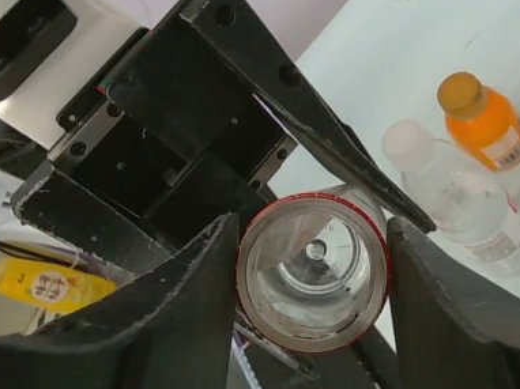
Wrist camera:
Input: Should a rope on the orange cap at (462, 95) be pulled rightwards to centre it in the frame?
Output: No
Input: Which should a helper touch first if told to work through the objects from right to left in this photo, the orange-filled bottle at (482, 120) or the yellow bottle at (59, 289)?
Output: The orange-filled bottle
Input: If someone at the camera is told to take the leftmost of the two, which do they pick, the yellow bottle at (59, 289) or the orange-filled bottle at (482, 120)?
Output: The yellow bottle
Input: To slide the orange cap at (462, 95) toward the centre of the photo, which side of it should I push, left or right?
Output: Right
